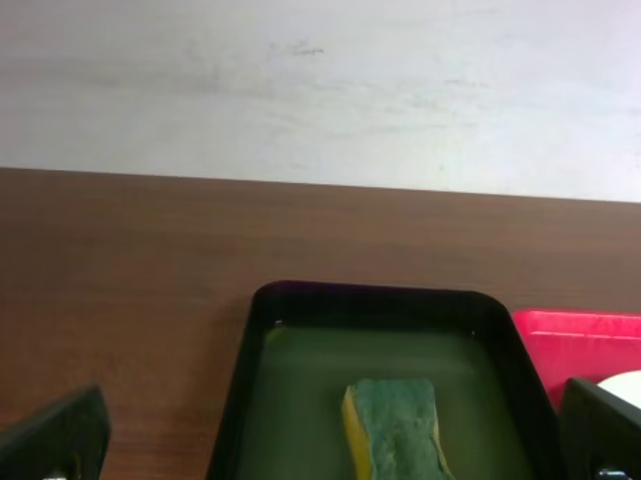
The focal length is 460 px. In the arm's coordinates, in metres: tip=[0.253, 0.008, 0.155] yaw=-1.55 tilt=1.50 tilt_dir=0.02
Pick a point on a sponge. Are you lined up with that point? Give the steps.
Sponge: at (389, 418)
Going straight down, the gripper lands: below the picture
Error right in the picture ≈ 0.039 m
Error up in the picture ≈ 0.111 m
Picture right, in the arm's axes = (cos(yaw), sin(yaw)) = (cos(-1.55), sin(-1.55)) = (0.021, -1.000)
Picture up, in the arm's axes = (-sin(yaw), cos(yaw)) = (1.000, 0.021)
Move = error right · picture right + error up · picture up = 0.039 · (0.021, -1.000) + 0.111 · (1.000, 0.021) = (0.112, -0.037) m
Goal = tip + move = (0.253, 0.008) + (0.112, -0.037) = (0.365, -0.029) m
Distance to move = √(0.112² + (-0.037)²) = 0.118 m
Lined up (within 0.02 m)? 0.118 ≥ 0.02, so no
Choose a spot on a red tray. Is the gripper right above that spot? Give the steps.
Red tray: at (583, 344)
Going straight down, the gripper lands: below the picture
Error right in the picture ≈ 0.211 m
Error up in the picture ≈ 0.215 m
Picture right, in the arm's axes = (cos(yaw), sin(yaw)) = (cos(-1.55), sin(-1.55)) = (0.021, -1.000)
Picture up, in the arm's axes = (-sin(yaw), cos(yaw)) = (1.000, 0.021)
Move = error right · picture right + error up · picture up = 0.211 · (0.021, -1.000) + 0.215 · (1.000, 0.021) = (0.219, -0.206) m
Goal = tip + move = (0.253, 0.008) + (0.219, -0.206) = (0.472, -0.198) m
Distance to move = √(0.219² + (-0.206)²) = 0.301 m
Lined up (within 0.02 m)? 0.301 ≥ 0.02, so no
